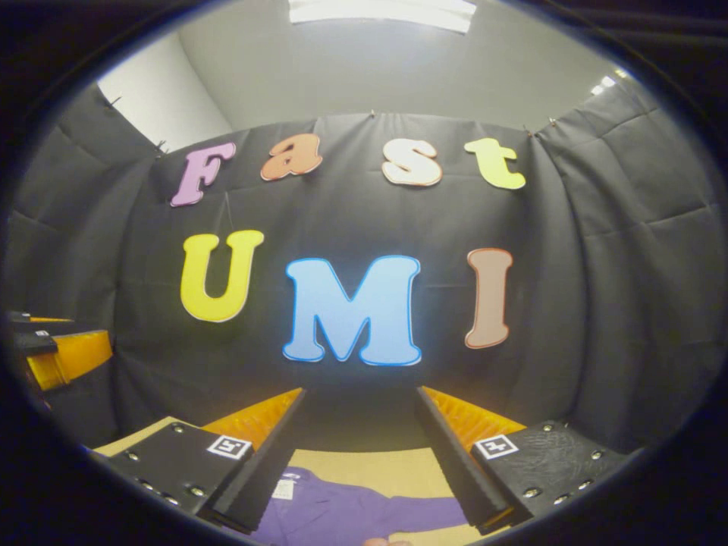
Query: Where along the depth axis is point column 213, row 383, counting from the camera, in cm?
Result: 54.8cm
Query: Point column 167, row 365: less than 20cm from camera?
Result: no
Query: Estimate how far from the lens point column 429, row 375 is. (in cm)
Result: 53.9cm
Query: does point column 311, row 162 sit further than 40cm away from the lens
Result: yes
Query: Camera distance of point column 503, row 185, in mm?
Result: 634mm
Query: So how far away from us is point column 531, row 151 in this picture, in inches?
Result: 26.3in
